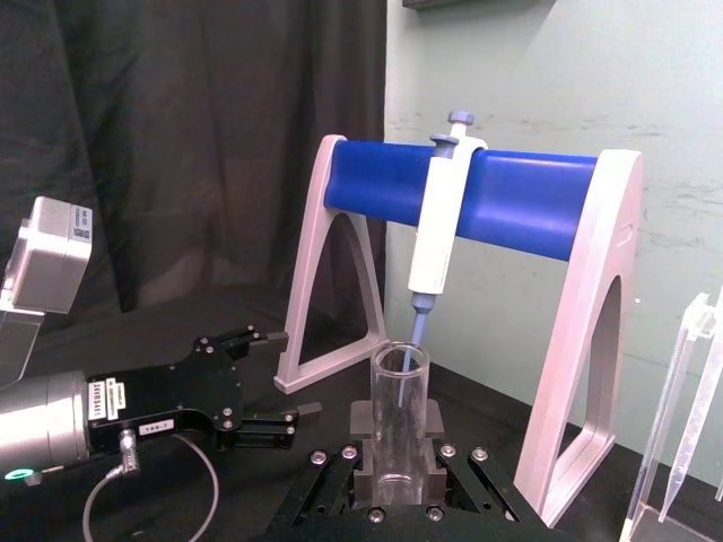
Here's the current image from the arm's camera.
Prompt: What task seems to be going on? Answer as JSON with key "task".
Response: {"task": "robotic lab work with a pipette and a clear tube held in a gripper"}

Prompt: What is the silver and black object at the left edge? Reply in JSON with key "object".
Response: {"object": "robot arm with a black gripper"}

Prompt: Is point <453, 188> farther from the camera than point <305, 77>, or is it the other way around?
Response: point <305, 77>

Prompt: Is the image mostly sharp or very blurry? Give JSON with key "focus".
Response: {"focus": "mostly sharp"}

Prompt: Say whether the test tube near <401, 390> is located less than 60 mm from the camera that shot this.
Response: no

